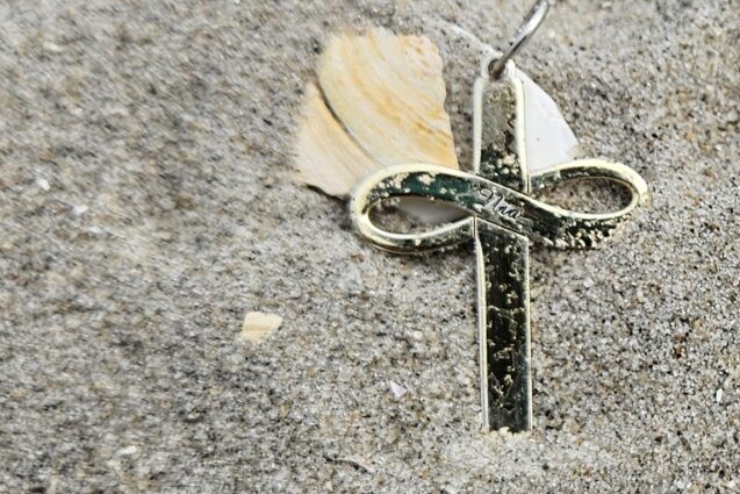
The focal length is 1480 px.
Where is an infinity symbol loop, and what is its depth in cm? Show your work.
Location: (493, 206)
Endpoints: (350, 208), (645, 199)
Apparent size = sqrt((645 - 350)**2 + (208 - 199)**2) = 295 px
Real size ~ 2.6 cm
Depth = focal length * real size / apparent size = 1480 * 2.6 / 295 = 13.0 cm
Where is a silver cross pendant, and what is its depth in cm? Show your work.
Location: (500, 224)
Endpoints: (500, 428), (536, 6)
Apparent size = sqrt((536 - 500)**2 + (428 - 6)**2) = 424 px
Real size ~ 3.7 cm
Depth = focal length * real size / apparent size = 1480 * 3.7 / 424 = 12.9 cm
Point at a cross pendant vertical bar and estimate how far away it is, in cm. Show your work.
Location: (502, 259)
Endpoints: (498, 78), (505, 428)
Apparent size = sqrt((505 - 498)**2 + (428 - 78)**2) = 350 px
Real size ~ 3.0 cm
Depth = focal length * real size / apparent size = 1480 * 3.0 / 350 = 12.7 cm
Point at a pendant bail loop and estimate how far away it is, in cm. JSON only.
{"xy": [521, 36], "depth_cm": 13.1}
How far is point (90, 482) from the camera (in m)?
0.118
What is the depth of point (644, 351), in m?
0.126
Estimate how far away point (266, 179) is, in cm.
12.9
